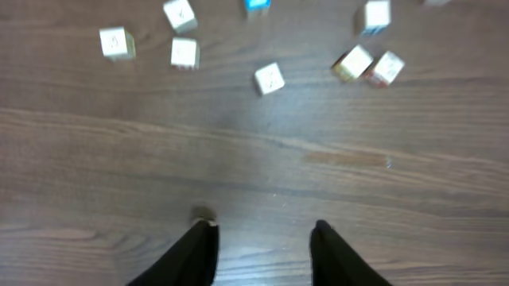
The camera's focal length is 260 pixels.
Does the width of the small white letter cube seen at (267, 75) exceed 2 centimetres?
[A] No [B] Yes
B
